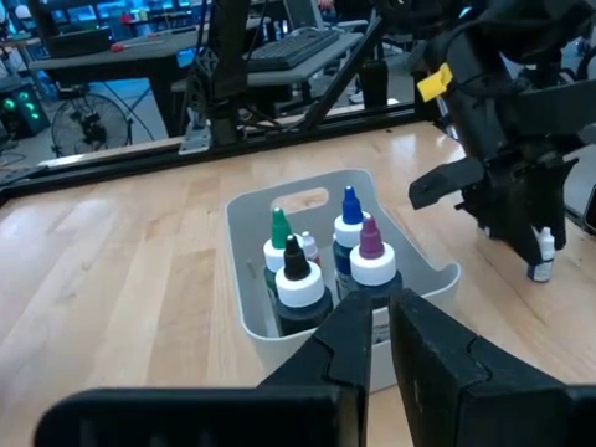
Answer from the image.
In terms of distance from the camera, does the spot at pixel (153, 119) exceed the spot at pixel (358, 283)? yes
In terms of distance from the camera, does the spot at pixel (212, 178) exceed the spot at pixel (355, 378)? yes
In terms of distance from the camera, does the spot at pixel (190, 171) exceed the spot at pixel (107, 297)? yes
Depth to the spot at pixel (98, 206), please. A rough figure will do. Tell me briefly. Around 61 cm.
